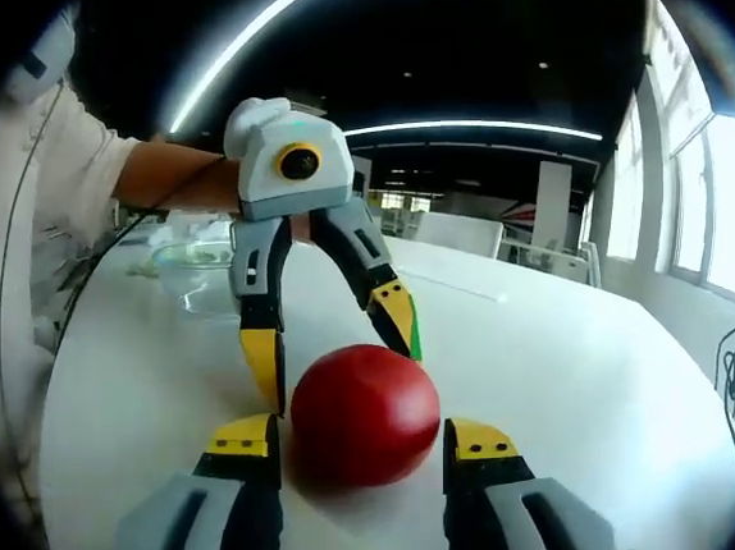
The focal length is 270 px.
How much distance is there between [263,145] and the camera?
13.4 centimetres

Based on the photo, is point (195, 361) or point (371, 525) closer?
point (371, 525)

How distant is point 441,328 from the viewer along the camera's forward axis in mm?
290

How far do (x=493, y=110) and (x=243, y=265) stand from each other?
408.1cm

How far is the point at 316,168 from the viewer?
154mm

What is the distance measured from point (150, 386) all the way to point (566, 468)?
0.269 metres

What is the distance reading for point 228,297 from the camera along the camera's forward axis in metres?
0.299

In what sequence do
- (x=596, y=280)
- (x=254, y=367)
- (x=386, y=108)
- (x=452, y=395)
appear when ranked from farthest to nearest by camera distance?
1. (x=386, y=108)
2. (x=596, y=280)
3. (x=452, y=395)
4. (x=254, y=367)

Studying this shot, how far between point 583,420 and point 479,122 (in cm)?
437.9

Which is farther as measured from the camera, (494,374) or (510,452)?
(494,374)

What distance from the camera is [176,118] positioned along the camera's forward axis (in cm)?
338.9

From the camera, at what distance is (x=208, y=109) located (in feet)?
11.304

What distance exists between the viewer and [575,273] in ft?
7.566

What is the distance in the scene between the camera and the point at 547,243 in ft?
13.973

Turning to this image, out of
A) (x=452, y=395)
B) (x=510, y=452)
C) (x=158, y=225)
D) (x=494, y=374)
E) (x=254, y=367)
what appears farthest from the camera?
(x=158, y=225)

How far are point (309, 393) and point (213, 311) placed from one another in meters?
0.222

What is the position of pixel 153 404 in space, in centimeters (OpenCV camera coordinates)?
(-13.5, 7.8, 11.5)

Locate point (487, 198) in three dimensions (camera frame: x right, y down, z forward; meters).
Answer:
(2.440, -1.596, 5.050)

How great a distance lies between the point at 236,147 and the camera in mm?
147

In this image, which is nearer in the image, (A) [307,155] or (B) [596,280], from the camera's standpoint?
(A) [307,155]

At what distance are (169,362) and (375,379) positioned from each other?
0.173m

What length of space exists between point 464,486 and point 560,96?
12.103 feet

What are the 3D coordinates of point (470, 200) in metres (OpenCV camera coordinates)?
(2.123, -1.579, 5.211)
